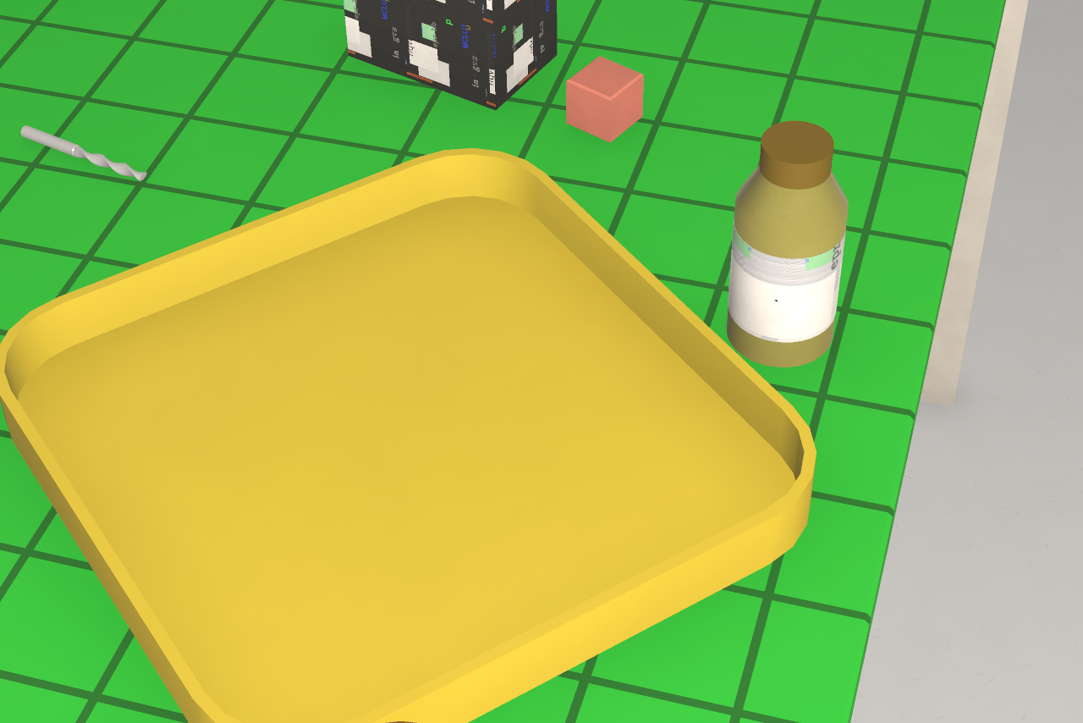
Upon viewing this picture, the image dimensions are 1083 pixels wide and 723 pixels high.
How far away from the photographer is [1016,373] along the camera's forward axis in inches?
69.37

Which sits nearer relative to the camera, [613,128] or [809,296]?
[809,296]

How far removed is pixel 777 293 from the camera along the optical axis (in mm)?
829

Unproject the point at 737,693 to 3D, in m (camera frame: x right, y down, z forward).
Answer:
(0.073, 0.124, 0.728)

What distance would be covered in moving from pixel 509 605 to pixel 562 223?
222 mm

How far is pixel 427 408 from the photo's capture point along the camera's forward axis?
0.838 meters

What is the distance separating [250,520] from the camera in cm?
79.2

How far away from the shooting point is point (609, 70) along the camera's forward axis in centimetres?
97.7

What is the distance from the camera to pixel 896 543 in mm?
1615

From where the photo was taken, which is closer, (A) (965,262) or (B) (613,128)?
(B) (613,128)

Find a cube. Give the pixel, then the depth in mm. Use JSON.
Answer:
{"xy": [604, 98], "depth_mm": 962}

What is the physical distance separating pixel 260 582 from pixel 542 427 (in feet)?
0.461

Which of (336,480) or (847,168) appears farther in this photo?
(847,168)

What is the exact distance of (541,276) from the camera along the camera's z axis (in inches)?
35.45

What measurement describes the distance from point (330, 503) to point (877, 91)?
0.390 metres

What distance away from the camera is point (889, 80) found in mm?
1017

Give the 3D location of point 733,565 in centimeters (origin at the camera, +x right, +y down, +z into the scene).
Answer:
(7.5, 8.0, 76.0)

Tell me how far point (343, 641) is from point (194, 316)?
8.08 inches

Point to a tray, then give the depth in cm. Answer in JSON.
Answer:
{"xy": [399, 449], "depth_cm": 82.0}
